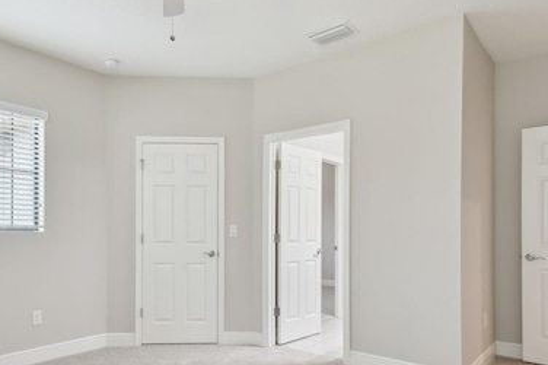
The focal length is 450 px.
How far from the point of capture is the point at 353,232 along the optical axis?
4024mm

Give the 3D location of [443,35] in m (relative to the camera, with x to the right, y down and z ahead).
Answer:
(1.22, -1.06, 3.73)

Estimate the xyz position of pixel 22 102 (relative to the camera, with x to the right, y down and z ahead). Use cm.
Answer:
(-219, -69, 379)

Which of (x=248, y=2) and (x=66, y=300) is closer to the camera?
(x=248, y=2)

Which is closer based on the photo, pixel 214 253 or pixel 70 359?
pixel 70 359

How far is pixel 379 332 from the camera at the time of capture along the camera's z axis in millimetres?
3795

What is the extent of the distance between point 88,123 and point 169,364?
2447 millimetres

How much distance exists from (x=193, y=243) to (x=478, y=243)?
102 inches

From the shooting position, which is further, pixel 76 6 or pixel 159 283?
pixel 159 283

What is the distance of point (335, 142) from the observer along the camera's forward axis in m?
5.87

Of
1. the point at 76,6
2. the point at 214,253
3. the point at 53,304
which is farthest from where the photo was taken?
the point at 214,253

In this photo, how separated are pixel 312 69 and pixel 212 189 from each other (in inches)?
58.7

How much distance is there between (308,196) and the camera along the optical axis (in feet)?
16.9

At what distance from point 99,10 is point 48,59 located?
1.13 metres

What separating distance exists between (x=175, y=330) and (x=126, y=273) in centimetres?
78

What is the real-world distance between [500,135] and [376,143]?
1426 millimetres

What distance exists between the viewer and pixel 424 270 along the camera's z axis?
363 cm

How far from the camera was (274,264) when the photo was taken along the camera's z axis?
4610mm

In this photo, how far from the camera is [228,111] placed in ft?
15.7

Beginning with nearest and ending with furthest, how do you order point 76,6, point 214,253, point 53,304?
point 76,6 < point 53,304 < point 214,253

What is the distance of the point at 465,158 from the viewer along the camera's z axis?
12.1 ft

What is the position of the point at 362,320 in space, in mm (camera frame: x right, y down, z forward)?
(733, 1178, 3892)

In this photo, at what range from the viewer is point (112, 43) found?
12.5ft
